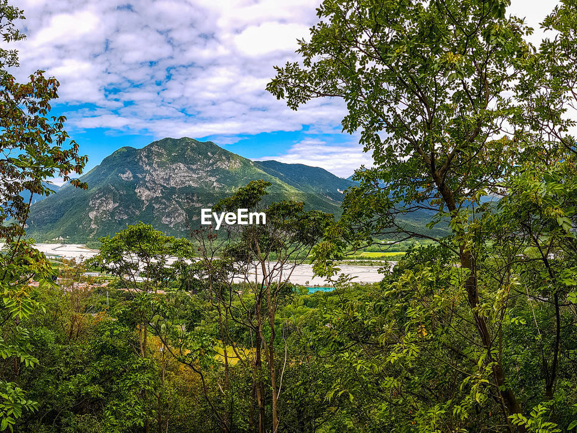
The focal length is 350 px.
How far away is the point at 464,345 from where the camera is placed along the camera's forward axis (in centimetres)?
665

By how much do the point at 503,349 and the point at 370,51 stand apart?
6162 mm

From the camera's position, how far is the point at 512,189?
3.58 metres

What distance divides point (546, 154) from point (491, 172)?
4.63 ft

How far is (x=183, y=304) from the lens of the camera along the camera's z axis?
79.5ft

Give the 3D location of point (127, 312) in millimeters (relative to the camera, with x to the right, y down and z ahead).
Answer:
(-6127, 3657, 13614)

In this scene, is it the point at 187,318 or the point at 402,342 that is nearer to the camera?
the point at 402,342

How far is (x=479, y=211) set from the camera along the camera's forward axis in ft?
14.6

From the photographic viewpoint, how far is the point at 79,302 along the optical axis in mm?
26628

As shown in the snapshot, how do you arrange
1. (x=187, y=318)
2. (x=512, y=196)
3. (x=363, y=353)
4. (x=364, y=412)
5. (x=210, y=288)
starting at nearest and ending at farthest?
1. (x=512, y=196)
2. (x=363, y=353)
3. (x=364, y=412)
4. (x=210, y=288)
5. (x=187, y=318)

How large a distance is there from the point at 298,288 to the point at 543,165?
4055 cm

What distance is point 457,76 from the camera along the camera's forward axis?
12.3 feet

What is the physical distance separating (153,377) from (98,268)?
185 inches

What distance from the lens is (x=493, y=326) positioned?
3.81 meters

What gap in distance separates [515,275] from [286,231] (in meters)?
8.57

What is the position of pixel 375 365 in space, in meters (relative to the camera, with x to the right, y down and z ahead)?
(1.01, 1.71, 4.00)

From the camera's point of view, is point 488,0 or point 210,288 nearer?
point 488,0

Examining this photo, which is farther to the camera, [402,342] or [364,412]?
[364,412]

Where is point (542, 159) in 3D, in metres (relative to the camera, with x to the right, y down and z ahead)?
(4.18, -0.94, 5.61)

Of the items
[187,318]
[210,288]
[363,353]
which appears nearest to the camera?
[363,353]

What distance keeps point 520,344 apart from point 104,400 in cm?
1723

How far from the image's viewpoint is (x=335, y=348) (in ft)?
15.9

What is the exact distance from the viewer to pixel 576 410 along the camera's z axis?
448 cm
